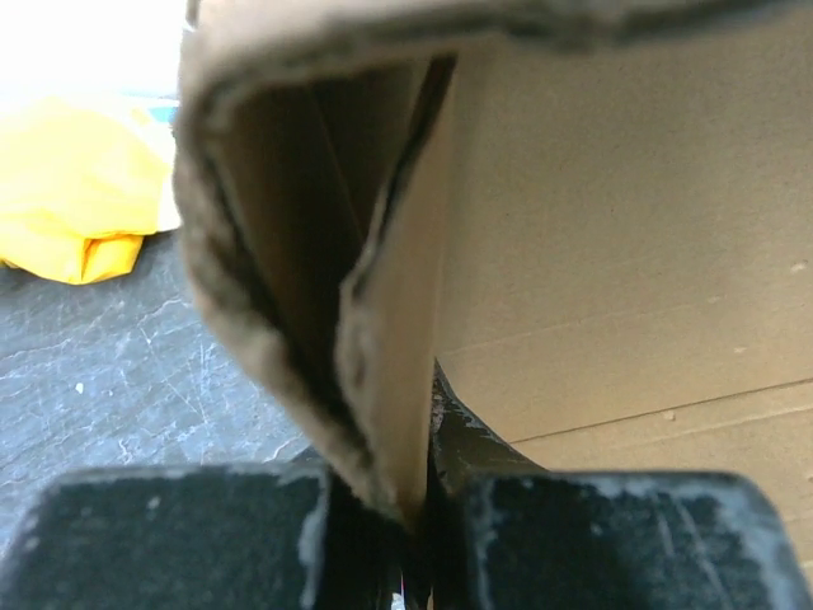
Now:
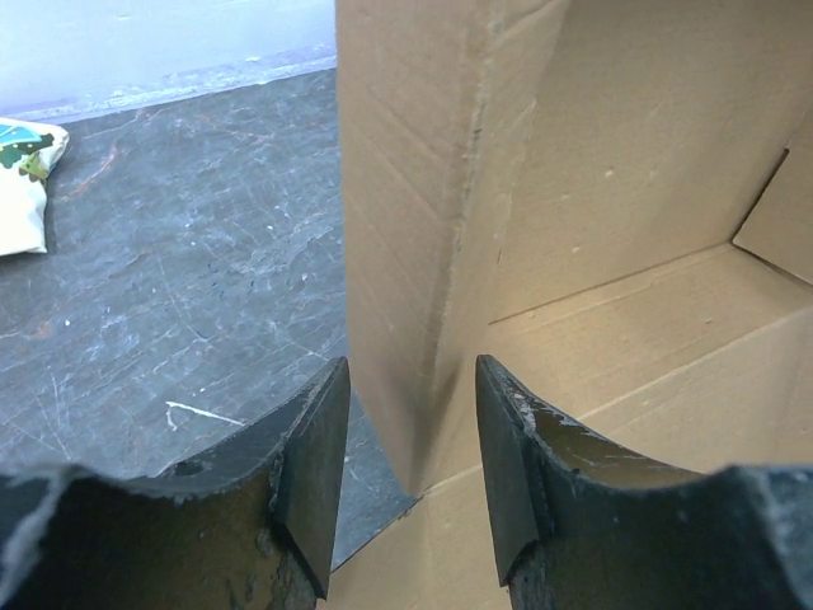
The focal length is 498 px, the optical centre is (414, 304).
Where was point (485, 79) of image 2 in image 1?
moved
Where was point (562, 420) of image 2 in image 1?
on the gripper
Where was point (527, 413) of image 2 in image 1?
on the gripper
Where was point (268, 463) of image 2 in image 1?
on the gripper
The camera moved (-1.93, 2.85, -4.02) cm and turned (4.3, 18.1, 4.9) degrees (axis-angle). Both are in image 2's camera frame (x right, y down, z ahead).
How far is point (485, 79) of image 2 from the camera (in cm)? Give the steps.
In image 1: it moved, so can't triangulate
Depth by eye ≈ 9.8 cm
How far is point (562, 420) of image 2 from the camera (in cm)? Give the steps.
In image 1: it moves with the camera, so can't triangulate
Depth by eye ≈ 9.5 cm
